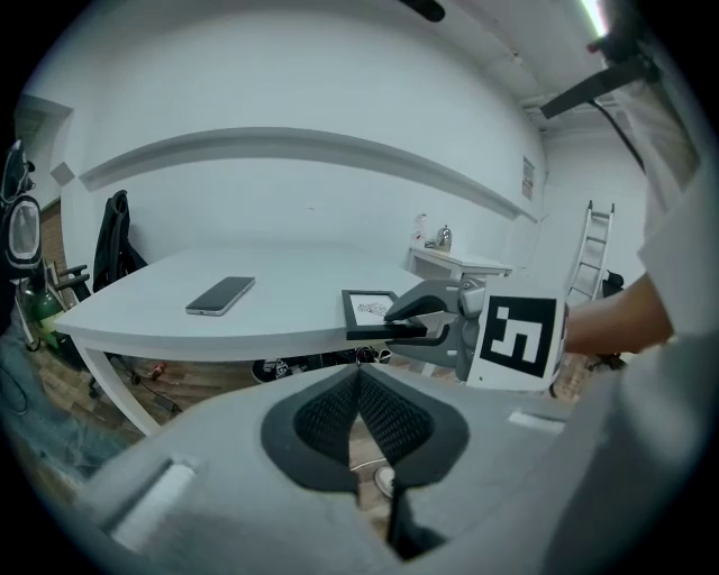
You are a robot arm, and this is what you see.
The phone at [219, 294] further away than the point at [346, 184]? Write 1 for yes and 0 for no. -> 0
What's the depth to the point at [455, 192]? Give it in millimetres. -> 1401 millimetres.
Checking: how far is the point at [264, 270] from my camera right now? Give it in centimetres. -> 45.6 centimetres.
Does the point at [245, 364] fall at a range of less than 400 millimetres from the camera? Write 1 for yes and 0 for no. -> 0
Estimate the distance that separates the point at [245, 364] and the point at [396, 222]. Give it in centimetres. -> 157.3 centimetres.
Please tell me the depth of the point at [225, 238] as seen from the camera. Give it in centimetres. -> 102.7 centimetres.
